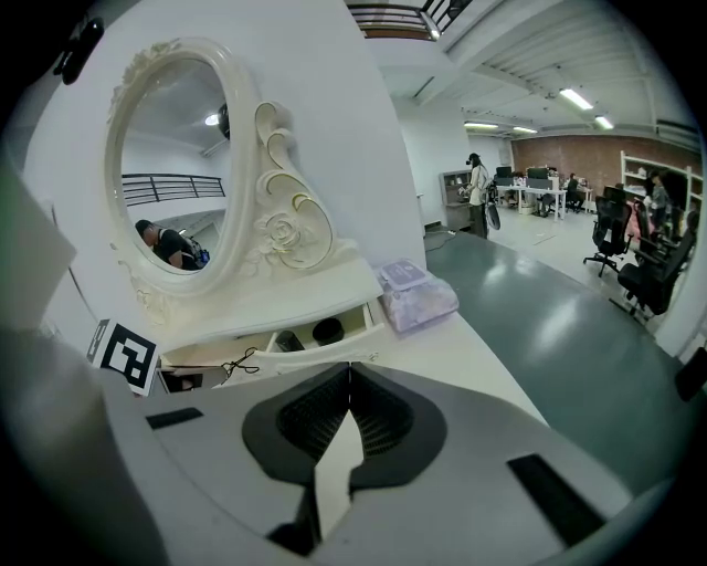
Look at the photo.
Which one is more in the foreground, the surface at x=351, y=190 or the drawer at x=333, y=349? The drawer at x=333, y=349
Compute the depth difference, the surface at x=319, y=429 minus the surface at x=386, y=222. -10.5 inches
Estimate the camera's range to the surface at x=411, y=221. 13.6 inches
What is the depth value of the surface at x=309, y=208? 10.7 inches
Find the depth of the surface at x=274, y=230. 10.6 inches
